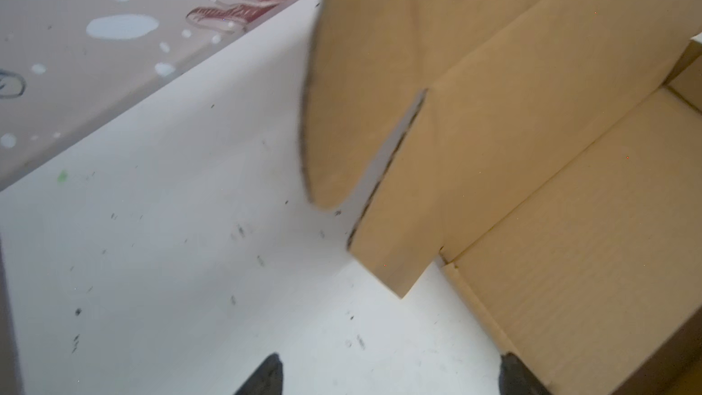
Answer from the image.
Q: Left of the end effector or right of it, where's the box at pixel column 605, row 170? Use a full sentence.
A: The lateral correction needed for the box at pixel column 605, row 170 is to the right.
